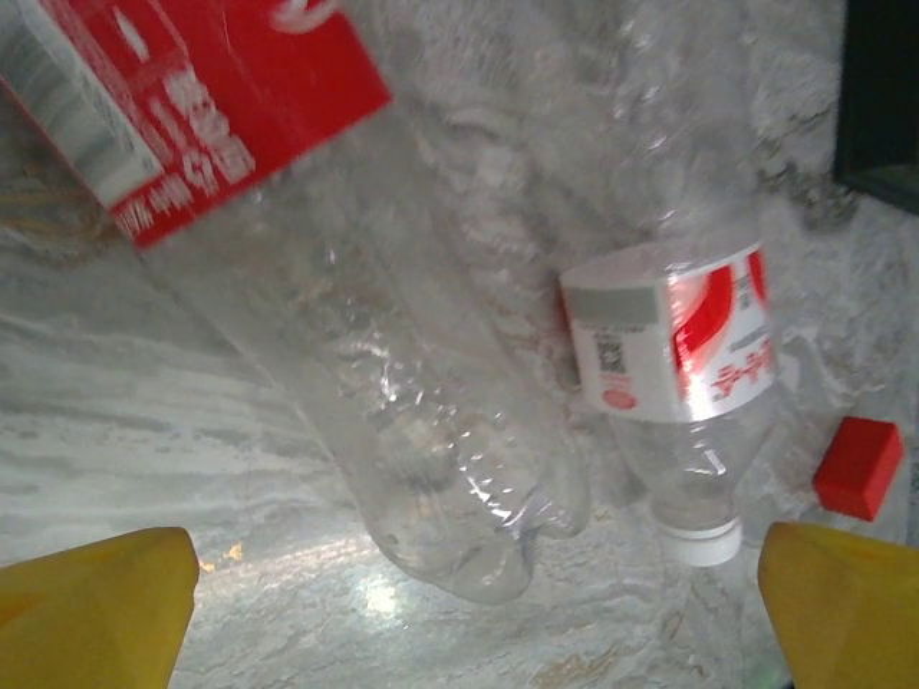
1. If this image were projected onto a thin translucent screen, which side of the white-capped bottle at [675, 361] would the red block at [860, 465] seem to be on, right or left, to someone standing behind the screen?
left
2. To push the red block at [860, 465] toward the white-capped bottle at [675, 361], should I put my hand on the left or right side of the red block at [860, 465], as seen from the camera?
right
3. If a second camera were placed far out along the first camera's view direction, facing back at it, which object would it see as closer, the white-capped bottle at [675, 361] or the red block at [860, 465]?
the red block
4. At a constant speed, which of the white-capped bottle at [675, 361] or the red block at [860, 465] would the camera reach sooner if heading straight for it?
the white-capped bottle
